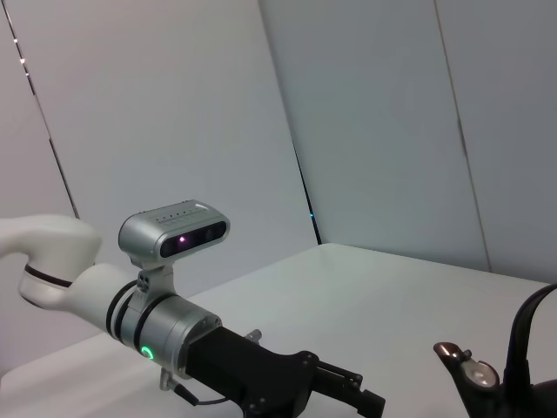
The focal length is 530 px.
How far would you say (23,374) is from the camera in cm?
76.6

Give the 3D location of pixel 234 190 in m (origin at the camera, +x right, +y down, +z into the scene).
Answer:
(-0.090, -0.036, 0.954)

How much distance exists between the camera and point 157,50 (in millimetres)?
876

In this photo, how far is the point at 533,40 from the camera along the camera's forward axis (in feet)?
1.80

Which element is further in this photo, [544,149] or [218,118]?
[218,118]

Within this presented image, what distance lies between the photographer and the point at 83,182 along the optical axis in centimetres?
83.5

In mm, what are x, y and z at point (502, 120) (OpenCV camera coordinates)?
(252, -103, 614)

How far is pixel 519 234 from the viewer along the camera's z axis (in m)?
0.65

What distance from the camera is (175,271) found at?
910 millimetres

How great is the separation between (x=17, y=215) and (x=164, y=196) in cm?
22.0

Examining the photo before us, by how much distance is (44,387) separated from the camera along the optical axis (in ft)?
2.28

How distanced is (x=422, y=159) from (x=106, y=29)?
52.8cm

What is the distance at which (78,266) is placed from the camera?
51.6 cm

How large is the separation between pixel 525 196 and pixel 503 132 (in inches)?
3.10

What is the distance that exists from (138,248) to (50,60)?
51.8 cm

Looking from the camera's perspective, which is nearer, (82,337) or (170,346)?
(170,346)

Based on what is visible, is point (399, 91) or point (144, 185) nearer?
point (399, 91)
